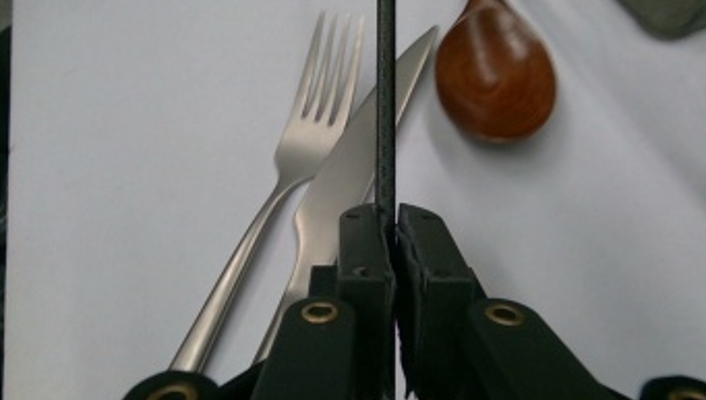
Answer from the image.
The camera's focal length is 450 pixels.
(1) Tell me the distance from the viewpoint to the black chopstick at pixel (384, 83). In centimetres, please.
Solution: 10.4 cm or so.
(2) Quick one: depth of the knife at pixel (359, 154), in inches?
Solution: Looks like 6.5 in.
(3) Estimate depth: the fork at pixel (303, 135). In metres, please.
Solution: 0.174 m from the camera.
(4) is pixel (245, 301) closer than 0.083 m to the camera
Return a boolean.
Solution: False
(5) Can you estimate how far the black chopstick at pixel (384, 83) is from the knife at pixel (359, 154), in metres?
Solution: Roughly 0.063 m.
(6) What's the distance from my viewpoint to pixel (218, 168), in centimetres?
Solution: Pixel (218, 168) sits about 17.3 cm away.
